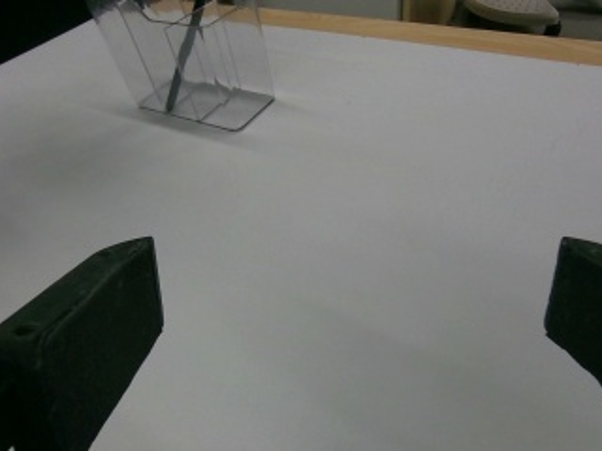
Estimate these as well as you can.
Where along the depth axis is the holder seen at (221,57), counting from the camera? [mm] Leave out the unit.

298

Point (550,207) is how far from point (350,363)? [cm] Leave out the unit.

15.3

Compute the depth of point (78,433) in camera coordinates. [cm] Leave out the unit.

6.4

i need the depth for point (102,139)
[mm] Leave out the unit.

359

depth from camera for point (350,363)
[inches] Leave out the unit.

7.5

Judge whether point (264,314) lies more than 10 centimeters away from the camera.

Yes

